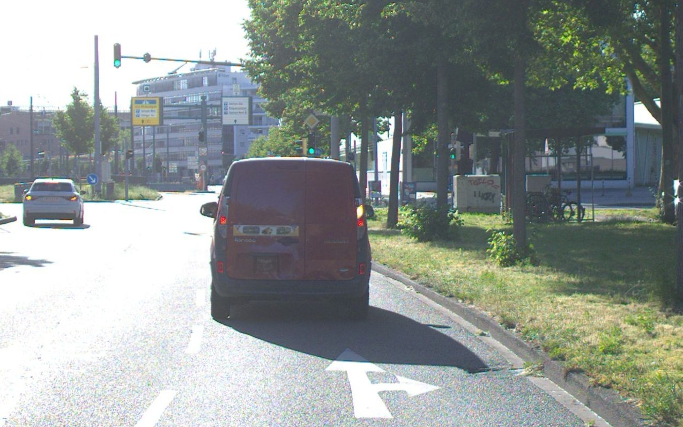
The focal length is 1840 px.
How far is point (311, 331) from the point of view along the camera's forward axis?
64.7ft

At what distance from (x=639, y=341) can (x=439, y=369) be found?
5.83 ft

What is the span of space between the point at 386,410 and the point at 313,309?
7108 mm

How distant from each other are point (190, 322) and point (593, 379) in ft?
24.6

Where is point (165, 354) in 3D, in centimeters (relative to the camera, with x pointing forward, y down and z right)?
(1684, 128, -160)

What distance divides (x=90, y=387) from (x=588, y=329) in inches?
216

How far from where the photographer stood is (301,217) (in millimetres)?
19253

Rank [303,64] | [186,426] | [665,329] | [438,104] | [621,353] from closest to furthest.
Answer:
[186,426] < [621,353] < [665,329] < [438,104] < [303,64]

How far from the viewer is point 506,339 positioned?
1874 cm

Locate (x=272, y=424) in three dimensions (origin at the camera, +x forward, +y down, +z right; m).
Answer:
(12.04, 1.37, -0.46)

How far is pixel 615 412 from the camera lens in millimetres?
12319

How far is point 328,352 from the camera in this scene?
17.2m

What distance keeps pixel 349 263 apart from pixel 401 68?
1022 inches

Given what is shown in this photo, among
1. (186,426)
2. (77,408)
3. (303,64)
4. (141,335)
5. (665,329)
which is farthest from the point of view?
(303,64)

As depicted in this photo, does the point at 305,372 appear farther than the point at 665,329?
No

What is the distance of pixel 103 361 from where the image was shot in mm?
16099

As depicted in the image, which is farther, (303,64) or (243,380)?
(303,64)

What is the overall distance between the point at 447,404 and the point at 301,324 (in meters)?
7.18

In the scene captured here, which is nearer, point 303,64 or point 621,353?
point 621,353

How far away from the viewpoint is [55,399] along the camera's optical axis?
13300 millimetres

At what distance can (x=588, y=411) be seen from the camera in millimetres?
13186

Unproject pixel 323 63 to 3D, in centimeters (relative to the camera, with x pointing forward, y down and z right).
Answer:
(4855, -395, -47)

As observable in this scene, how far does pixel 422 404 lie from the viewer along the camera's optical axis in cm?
1344
